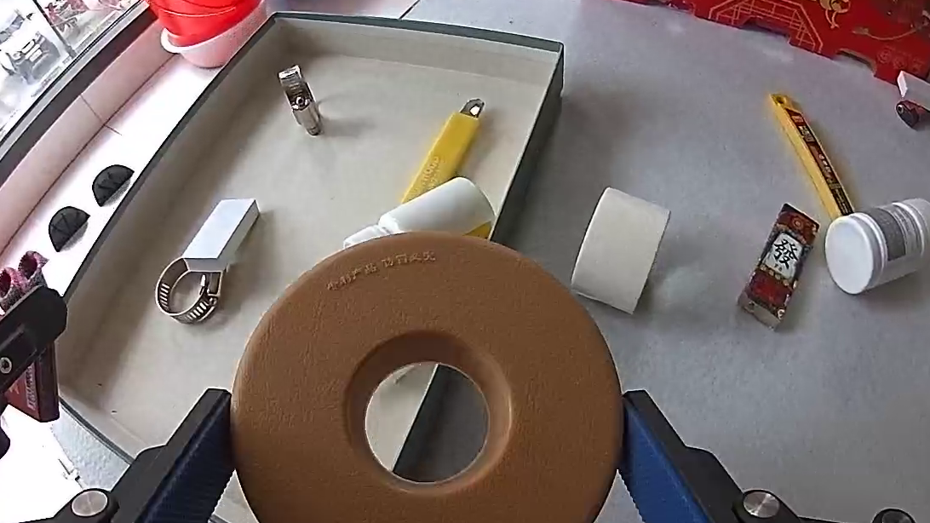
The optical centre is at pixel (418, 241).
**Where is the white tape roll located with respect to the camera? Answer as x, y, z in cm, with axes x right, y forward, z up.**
(7.6, 19.8, 0.1)

